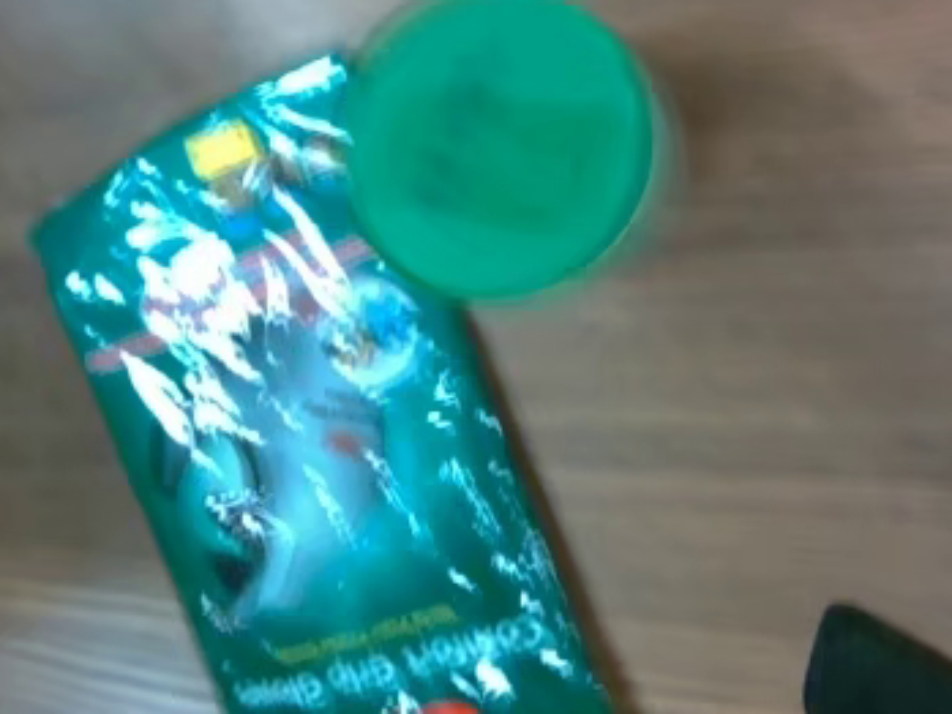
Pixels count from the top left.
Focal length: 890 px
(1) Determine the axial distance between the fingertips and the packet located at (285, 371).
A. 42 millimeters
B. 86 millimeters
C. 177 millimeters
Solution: C
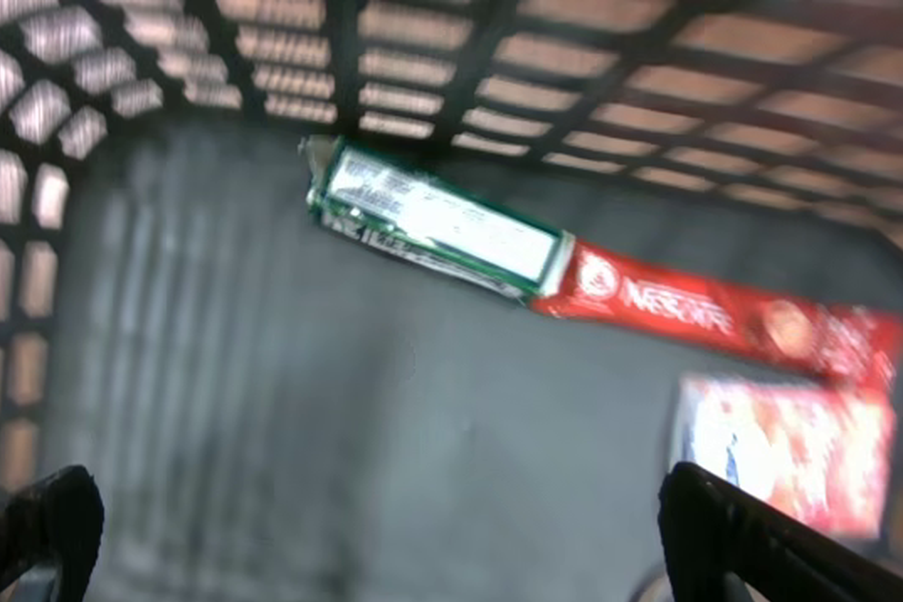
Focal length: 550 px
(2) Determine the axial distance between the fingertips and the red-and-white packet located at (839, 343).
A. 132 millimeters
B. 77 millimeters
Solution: A
